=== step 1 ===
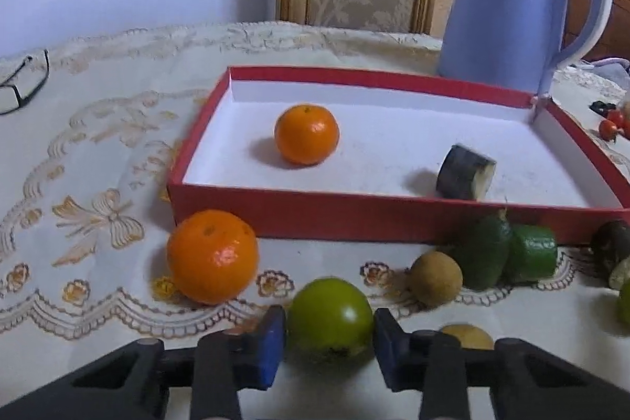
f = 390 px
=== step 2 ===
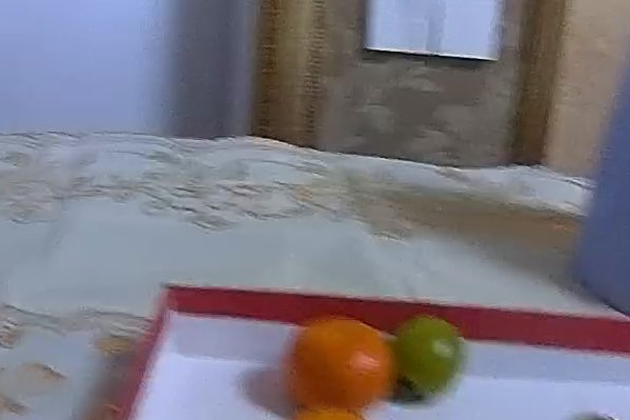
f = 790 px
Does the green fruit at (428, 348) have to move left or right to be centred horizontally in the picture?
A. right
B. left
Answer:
B.
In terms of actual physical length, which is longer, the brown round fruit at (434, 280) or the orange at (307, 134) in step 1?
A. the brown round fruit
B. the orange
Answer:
B.
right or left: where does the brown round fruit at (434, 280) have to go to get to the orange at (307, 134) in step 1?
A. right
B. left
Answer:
B.
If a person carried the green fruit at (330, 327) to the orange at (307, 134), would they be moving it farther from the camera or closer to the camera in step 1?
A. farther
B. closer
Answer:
A.
